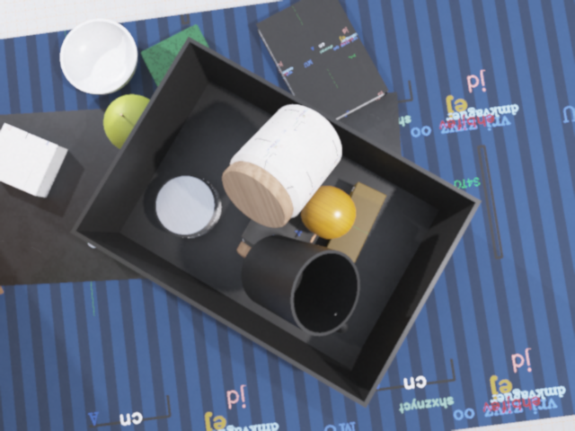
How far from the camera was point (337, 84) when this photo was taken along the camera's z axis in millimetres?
574

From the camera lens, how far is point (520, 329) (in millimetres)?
572

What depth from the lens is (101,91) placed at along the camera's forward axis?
56.9 centimetres

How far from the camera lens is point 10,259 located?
589mm

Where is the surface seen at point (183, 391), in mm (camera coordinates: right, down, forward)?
(-143, 242, 575)

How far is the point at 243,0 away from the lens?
4.729 ft

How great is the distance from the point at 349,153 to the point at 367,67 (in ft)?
0.411

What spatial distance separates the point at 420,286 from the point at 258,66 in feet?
1.224

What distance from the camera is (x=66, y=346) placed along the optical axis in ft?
1.907

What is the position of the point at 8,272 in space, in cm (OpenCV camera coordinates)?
(-39.3, 8.0, 58.8)

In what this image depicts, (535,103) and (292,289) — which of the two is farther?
(535,103)

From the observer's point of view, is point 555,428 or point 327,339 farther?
point 555,428

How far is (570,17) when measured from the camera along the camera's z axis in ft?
1.954

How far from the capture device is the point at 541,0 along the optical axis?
0.598 m

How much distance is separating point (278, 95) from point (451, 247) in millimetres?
262

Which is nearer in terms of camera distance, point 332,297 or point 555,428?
point 332,297

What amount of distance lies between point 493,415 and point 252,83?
0.539 metres

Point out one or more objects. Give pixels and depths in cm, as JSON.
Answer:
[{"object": "box", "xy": [29, 161], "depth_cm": 56.9}, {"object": "bowl", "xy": [99, 57], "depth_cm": 60.0}]
